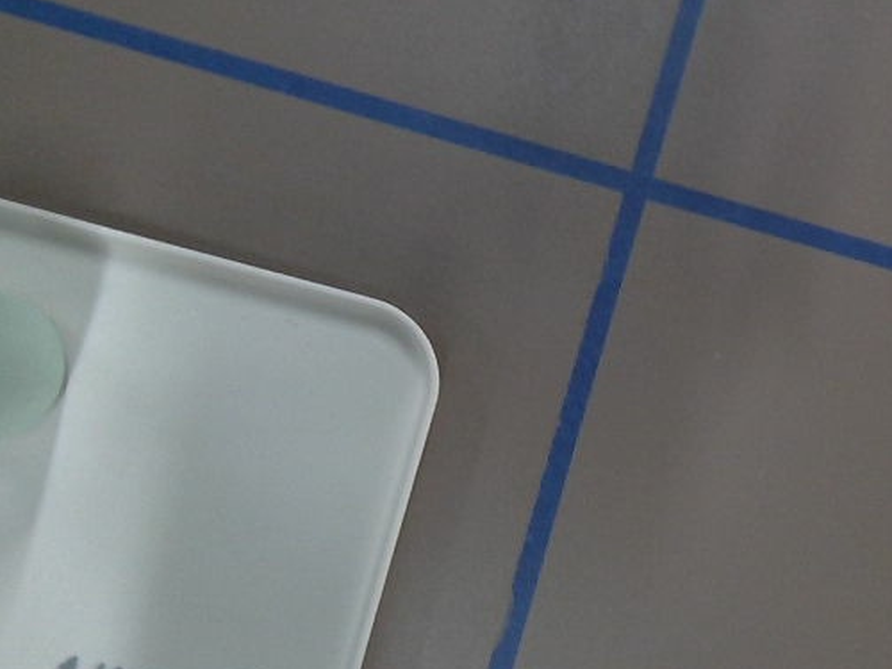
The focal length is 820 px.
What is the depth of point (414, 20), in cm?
34.7
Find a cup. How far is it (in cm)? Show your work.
Location: (20, 368)
Edge pixels: (33, 307), (33, 429)
Size in pixels = 429 - 307 = 122 px
Real size ≈ 4.8 cm
Distance from the camera = focal length × real size / size in pixels = 820 × 4.8 / 122 = 32.3 cm
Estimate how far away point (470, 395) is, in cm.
34.4
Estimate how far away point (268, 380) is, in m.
0.335
